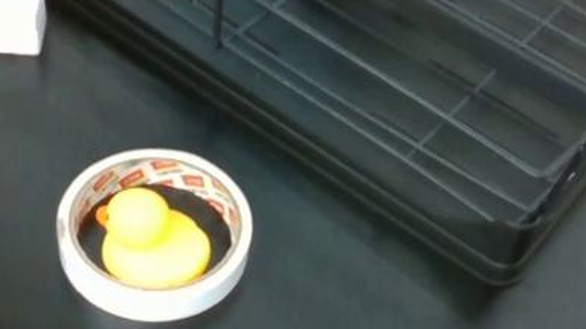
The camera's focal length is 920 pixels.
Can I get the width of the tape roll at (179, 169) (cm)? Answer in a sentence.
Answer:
From the image, the width of the tape roll at (179, 169) is estimated at 9.2 cm.
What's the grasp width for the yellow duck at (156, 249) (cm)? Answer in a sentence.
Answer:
Measured across, the yellow duck at (156, 249) comes to 5.1 cm.
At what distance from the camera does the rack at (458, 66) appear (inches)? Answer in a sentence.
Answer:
Along the camera's viewing axis, the rack at (458, 66) is 22.6 in out.
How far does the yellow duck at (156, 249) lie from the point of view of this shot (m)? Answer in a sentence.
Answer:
The depth of the yellow duck at (156, 249) is 0.433 m.
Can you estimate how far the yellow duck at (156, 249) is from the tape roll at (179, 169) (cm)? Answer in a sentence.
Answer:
The segment joining the tape roll at (179, 169) and the yellow duck at (156, 249) has a length of 6.5 cm.
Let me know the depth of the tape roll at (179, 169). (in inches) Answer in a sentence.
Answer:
Seen from the camera, the tape roll at (179, 169) lies at a depth of 19.1 in.
